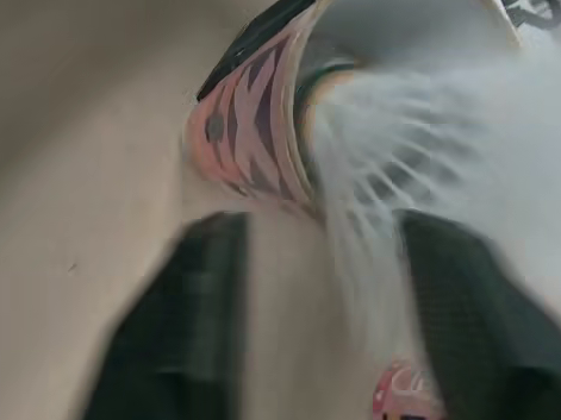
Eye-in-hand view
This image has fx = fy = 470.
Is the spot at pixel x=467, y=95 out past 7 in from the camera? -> No
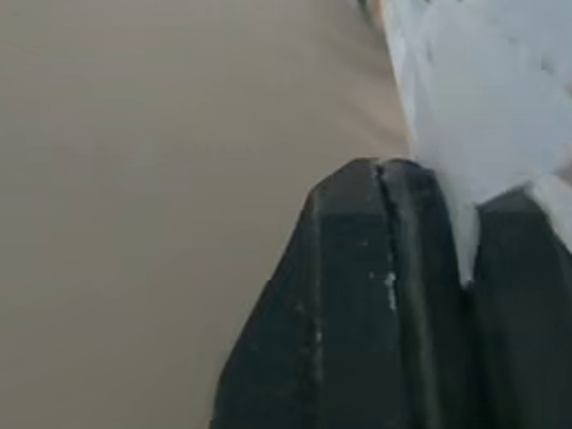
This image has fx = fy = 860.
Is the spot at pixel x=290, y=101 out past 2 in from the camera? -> Yes
